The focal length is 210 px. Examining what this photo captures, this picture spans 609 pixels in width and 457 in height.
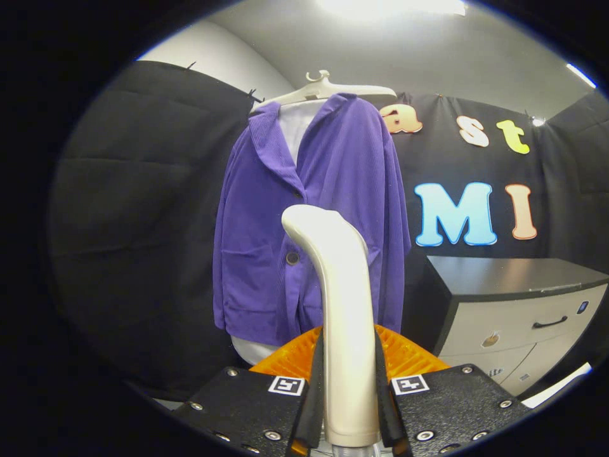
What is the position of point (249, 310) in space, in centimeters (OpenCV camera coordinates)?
(-11.5, 17.8, 37.1)

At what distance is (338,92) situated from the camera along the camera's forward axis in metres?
0.346

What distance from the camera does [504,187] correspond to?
1.902ft

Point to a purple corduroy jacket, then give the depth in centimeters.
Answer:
(342, 174), 33.3 centimeters

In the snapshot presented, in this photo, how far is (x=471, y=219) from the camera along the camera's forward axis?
641 mm

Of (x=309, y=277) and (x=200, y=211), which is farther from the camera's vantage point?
(x=200, y=211)

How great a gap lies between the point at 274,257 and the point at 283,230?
5.7 centimetres

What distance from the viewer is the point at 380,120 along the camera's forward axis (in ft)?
1.097

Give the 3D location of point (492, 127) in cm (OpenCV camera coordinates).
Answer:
(92.4, -64.3, 61.5)

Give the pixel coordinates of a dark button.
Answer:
(293, 258)

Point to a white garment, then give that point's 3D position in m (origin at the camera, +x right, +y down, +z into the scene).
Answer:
(297, 131), at (-0.025, -0.232, 0.393)

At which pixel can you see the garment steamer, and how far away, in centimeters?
(342, 298), 11.6 centimeters

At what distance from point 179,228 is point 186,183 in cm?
22.3

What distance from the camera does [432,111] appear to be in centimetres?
77.8

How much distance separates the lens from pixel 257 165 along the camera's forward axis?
0.387 m

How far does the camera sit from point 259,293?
367 millimetres

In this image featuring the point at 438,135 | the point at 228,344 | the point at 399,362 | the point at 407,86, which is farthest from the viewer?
the point at 407,86

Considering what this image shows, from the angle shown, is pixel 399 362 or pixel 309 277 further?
pixel 309 277

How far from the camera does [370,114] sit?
33.4 centimetres

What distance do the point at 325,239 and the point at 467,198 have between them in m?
0.841

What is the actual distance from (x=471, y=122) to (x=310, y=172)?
1.031m

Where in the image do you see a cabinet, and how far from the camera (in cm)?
(507, 298), 19.3 cm

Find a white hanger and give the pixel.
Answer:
[324, 91]
